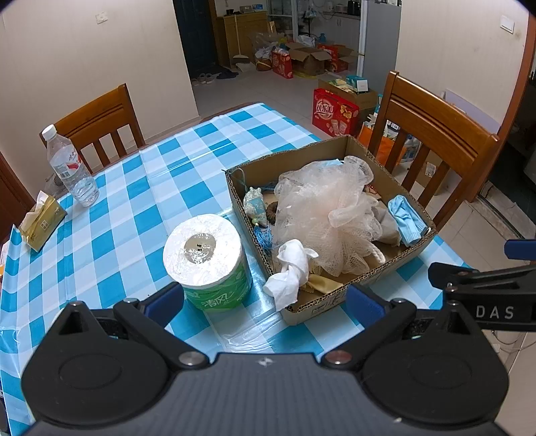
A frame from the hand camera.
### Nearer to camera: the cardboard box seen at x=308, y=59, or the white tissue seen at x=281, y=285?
the white tissue

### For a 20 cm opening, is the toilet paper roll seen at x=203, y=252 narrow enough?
yes

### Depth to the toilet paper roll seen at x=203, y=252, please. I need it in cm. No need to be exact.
approx. 28 cm

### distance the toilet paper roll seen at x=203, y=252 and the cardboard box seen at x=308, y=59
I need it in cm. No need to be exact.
approx. 305 cm

